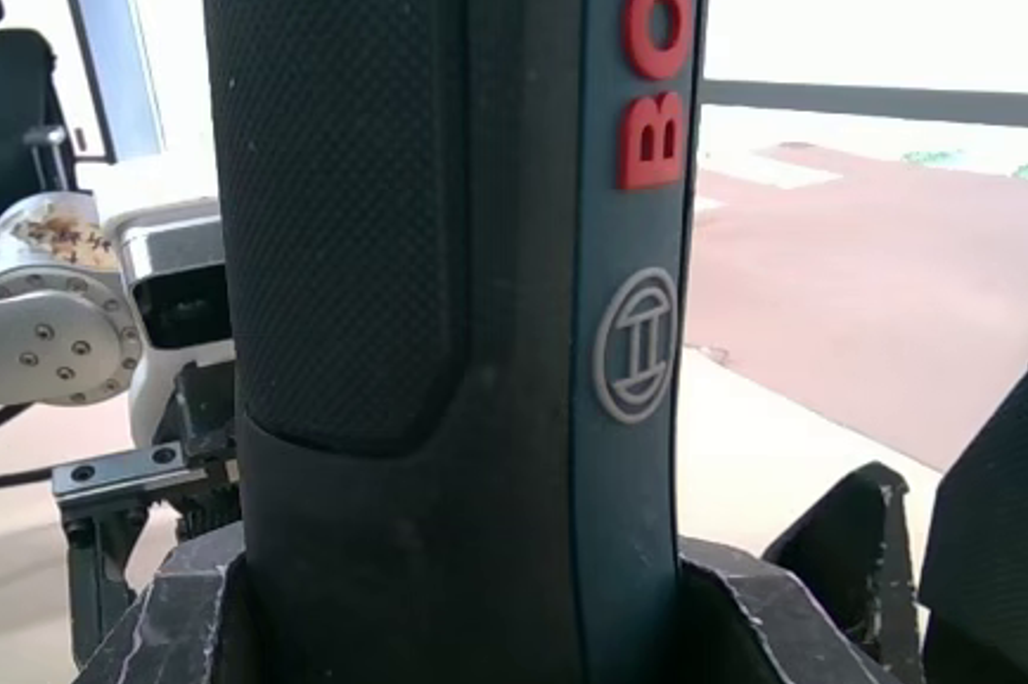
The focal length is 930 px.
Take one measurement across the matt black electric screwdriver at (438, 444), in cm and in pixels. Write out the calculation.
Physical size ≈ 3.4 cm
Edge pixels: (240, 444), (671, 444)
Size in the image = 671 - 240 = 431 px
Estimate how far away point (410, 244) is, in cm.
6.1
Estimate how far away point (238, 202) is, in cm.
6.8
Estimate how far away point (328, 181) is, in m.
0.063
